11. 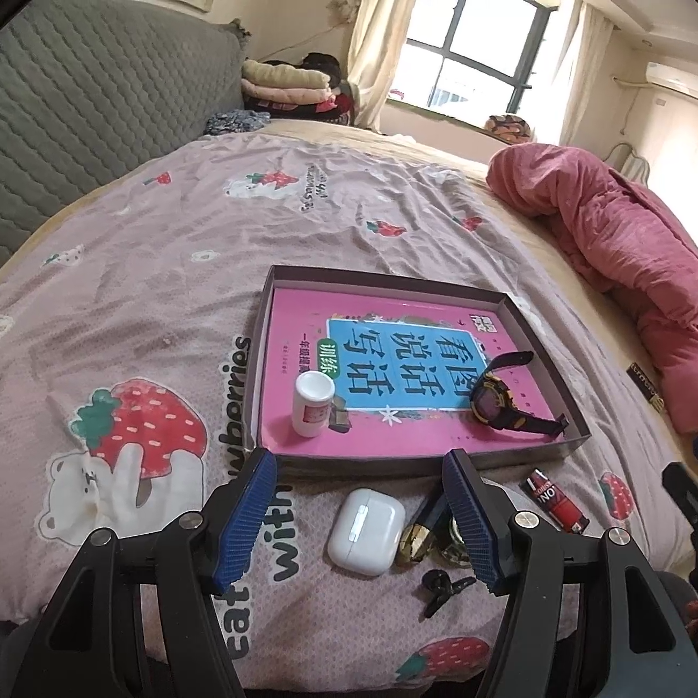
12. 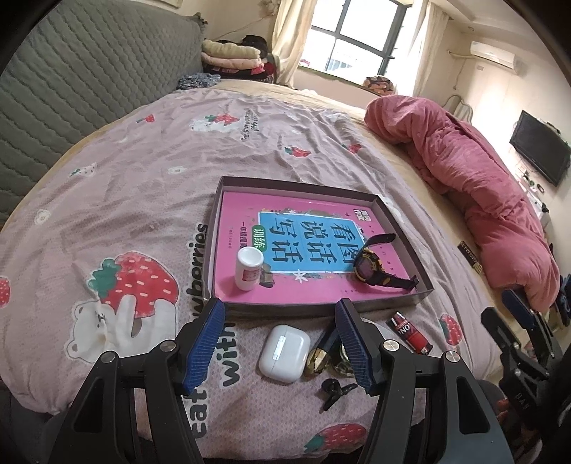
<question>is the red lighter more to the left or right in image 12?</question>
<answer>right</answer>
